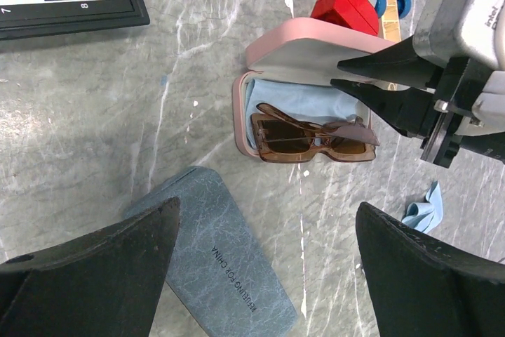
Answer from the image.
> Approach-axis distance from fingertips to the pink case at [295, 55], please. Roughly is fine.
~0.12m
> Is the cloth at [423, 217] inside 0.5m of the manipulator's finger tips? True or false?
True
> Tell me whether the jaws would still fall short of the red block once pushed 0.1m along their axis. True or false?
True
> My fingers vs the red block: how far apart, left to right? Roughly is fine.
0.07m right
